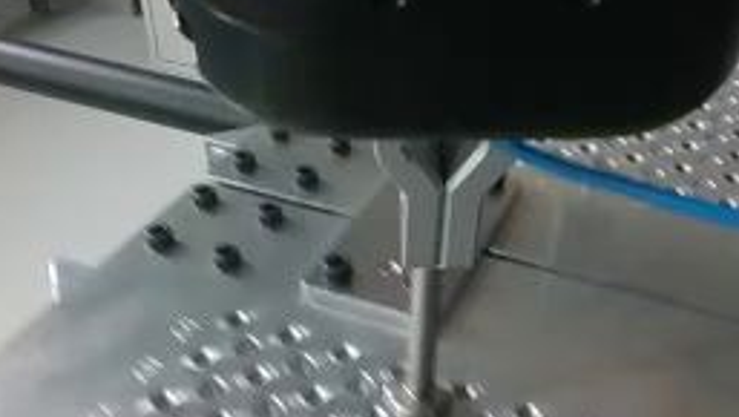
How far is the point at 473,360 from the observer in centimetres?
27.7

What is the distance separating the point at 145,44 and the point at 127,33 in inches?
3.07

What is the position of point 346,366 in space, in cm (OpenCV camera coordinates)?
(-0.7, 5.0, 27.4)

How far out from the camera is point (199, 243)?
328mm

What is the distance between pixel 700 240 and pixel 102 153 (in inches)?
59.69

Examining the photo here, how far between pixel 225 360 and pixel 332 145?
0.432 feet

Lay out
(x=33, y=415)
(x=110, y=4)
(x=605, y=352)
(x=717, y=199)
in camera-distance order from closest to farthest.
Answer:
(x=33, y=415) → (x=605, y=352) → (x=717, y=199) → (x=110, y=4)

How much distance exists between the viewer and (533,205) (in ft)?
1.155

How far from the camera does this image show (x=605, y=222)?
343 millimetres

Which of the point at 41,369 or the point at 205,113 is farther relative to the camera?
the point at 205,113

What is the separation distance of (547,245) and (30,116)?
1688 millimetres

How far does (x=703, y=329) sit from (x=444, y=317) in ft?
0.284

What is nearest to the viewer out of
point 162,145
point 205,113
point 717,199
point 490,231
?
point 490,231

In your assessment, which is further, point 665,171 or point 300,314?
point 665,171

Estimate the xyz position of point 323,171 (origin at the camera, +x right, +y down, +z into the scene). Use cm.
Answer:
(-1.9, -1.6, 36.9)

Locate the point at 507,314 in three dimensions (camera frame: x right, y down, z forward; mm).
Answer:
(47, 36, 296)

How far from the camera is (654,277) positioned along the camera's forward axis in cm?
31.5

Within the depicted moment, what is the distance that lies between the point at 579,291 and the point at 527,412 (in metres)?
0.061

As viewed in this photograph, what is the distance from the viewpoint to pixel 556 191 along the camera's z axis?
1.183ft

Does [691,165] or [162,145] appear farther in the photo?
[162,145]

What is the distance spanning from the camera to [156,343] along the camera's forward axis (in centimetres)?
28.3

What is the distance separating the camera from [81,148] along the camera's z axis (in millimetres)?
1721

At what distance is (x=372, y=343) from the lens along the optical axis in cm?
28.3
